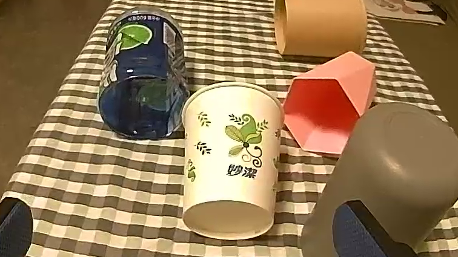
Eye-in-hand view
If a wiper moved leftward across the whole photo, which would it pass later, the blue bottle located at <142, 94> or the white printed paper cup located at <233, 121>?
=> the blue bottle
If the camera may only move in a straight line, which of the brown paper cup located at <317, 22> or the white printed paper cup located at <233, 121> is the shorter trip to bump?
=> the white printed paper cup
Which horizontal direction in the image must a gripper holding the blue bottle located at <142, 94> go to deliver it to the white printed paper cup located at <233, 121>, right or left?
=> right
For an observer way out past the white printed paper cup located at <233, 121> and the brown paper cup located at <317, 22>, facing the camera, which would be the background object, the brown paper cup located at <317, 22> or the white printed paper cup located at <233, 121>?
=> the white printed paper cup
